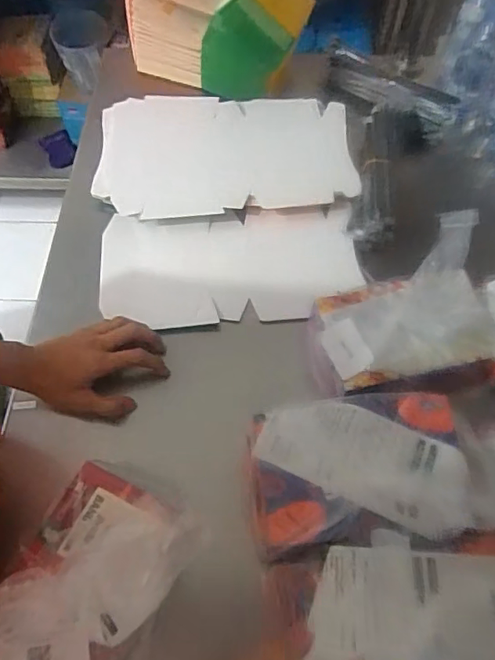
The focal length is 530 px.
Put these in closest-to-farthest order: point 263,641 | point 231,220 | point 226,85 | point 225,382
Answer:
point 263,641 → point 225,382 → point 231,220 → point 226,85

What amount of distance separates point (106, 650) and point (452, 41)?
0.881 metres

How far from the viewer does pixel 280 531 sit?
0.423m

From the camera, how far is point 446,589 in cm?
39.6

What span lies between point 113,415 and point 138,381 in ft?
0.193

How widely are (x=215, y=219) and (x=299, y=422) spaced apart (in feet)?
1.085

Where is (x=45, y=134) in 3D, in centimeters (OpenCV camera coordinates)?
(-66.7, -64.6, 173.9)

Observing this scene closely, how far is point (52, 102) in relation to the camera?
1.668 meters

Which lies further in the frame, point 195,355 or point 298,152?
point 298,152

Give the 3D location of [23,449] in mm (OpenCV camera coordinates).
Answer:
(-246, 131, 577)

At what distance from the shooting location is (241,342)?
635 millimetres

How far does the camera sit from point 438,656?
0.377m

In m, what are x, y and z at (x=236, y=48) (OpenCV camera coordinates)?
(-0.016, -0.401, 0.752)

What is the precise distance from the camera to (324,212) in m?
0.698

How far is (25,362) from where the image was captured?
54.9 cm

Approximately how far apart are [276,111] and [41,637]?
2.289 ft

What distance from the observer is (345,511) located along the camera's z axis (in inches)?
16.87

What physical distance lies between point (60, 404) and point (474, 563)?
418 mm

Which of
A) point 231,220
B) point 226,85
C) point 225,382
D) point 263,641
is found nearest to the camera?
point 263,641

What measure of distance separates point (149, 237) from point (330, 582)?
0.462 metres

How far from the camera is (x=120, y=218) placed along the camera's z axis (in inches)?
27.06

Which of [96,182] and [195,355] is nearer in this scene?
[195,355]
